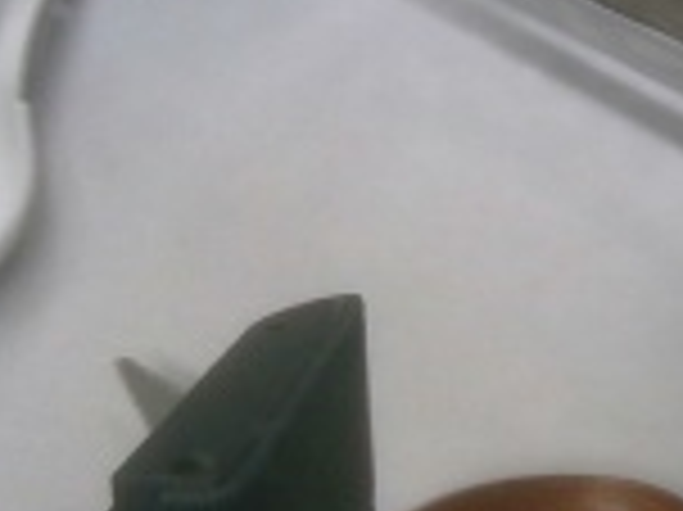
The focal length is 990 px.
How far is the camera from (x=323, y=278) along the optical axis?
9.06 inches

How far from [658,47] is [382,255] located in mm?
80

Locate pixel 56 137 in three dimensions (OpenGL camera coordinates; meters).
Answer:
(-0.074, 0.031, -0.292)

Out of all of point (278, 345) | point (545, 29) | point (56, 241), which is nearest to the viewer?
point (278, 345)

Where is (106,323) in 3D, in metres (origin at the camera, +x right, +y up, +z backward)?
(-0.054, -0.016, -0.251)

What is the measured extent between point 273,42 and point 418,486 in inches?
5.32

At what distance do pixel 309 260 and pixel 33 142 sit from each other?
3.98 inches

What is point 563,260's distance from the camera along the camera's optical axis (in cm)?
20.6

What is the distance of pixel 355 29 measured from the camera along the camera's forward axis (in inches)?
10.49

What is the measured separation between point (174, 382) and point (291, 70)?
0.289 ft

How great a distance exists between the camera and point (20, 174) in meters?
0.272

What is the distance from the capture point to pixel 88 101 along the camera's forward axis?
295 millimetres

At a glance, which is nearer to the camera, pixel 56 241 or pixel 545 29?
pixel 545 29

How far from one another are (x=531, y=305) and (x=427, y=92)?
68 millimetres

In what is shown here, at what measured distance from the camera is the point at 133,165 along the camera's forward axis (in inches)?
10.82

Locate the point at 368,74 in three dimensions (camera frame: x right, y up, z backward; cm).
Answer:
(0.8, 4.6, -25.6)

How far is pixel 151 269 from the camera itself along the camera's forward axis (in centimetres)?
25.4

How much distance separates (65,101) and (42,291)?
0.203 feet

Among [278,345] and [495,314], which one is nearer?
[278,345]

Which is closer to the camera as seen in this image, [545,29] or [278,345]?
[278,345]

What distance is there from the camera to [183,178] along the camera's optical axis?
0.265m

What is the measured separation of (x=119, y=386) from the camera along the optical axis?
24.0 centimetres

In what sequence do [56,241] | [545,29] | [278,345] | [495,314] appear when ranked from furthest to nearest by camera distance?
1. [56,241]
2. [545,29]
3. [495,314]
4. [278,345]
